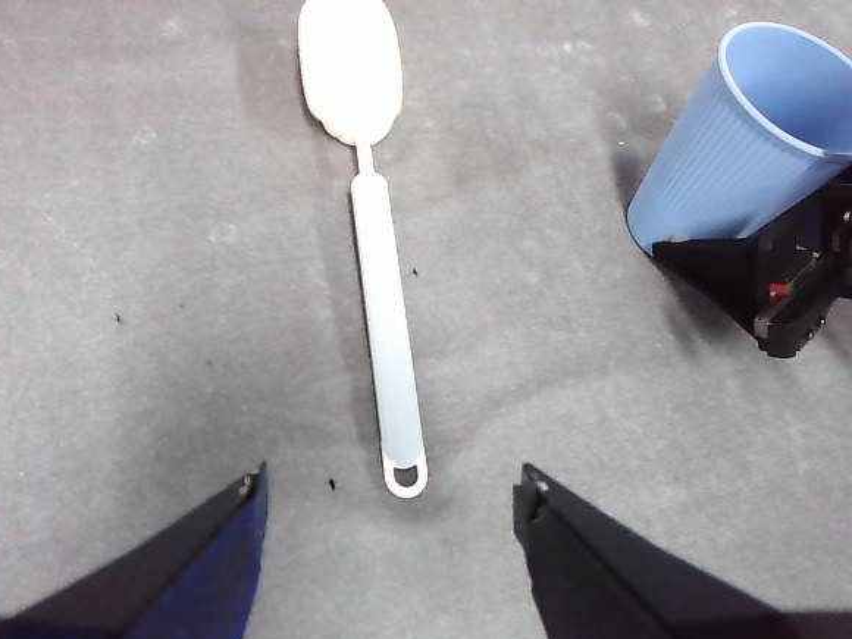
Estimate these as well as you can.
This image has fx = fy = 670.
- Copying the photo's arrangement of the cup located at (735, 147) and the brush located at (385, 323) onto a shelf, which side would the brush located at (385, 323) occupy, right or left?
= left
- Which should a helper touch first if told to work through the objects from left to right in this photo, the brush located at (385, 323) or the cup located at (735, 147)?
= the brush
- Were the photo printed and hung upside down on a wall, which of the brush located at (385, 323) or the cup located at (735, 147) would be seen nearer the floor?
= the cup
